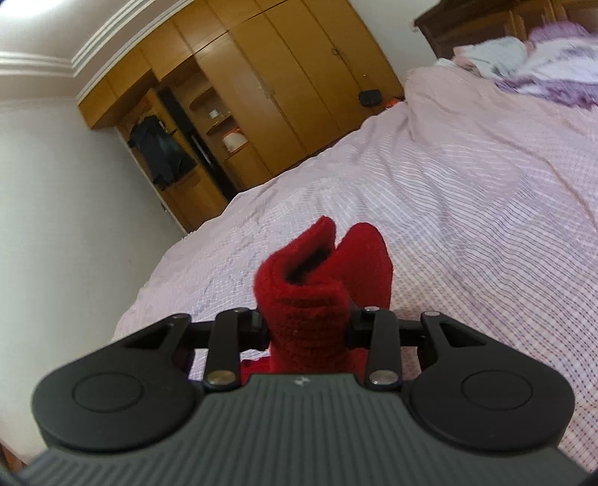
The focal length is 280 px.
Query: The spot at (267, 171) or the spot at (529, 278), farther from camera?
[A] the spot at (529, 278) [B] the spot at (267, 171)
Result: [B]
Query: i need the depth for the spot at (436, 316)
[A] 4.5 centimetres [B] 8.5 centimetres
Result: [B]
Query: distance camera the spot at (78, 166)
[A] 136.5 centimetres [B] 223.0 centimetres [C] 364.4 centimetres
Result: [B]
Query: Would you say the spot at (311, 324) sits under 6.3 centimetres away from the camera?
[A] No [B] Yes
Result: [A]
Query: Is the spot at (303, 471) nearer the camera than the spot at (529, 128), or is it the reverse?
[A] the spot at (529, 128) [B] the spot at (303, 471)
Result: [B]
Query: How far does the spot at (311, 324) sit from the spot at (529, 128)?
[A] 56.3 centimetres [B] 120.4 centimetres
Result: [A]
Query: How distant is the spot at (303, 471) from the spot at (78, 166)?
[A] 667.0 centimetres [B] 338.1 centimetres
Result: [B]
